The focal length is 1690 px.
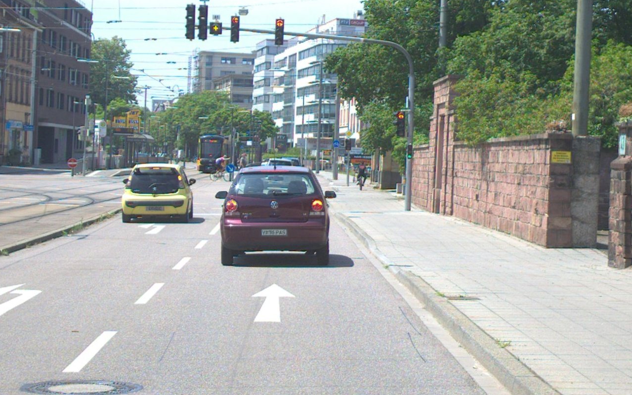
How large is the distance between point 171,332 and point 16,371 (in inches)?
118

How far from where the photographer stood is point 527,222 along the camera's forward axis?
33.2m

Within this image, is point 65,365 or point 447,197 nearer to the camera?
point 65,365

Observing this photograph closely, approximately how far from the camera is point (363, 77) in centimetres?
6677

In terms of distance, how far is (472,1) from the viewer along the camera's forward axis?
63.3 meters

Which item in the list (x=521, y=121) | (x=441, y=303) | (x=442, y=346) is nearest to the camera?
(x=442, y=346)

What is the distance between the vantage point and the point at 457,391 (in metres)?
11.0

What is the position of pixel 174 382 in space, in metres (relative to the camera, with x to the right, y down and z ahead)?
(-0.95, 1.23, 11.40)

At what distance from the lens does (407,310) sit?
674 inches

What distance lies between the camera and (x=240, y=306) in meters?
17.4

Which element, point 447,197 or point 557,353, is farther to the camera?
point 447,197

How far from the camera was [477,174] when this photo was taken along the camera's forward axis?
4262 cm

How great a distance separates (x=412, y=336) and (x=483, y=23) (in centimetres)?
5161

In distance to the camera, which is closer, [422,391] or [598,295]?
[422,391]

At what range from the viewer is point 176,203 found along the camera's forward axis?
134ft

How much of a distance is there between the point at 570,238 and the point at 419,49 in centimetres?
2498

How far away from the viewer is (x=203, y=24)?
5272 cm

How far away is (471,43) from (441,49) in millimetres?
5062

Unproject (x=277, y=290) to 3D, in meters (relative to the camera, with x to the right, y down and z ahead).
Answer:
(-0.44, 1.07, 19.53)

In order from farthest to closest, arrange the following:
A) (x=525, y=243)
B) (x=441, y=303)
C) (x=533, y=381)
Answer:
1. (x=525, y=243)
2. (x=441, y=303)
3. (x=533, y=381)

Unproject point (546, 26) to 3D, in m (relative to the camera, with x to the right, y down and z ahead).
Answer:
(7.20, -5.30, 52.81)

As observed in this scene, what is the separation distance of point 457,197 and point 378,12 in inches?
878

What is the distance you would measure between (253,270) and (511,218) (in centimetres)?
1329
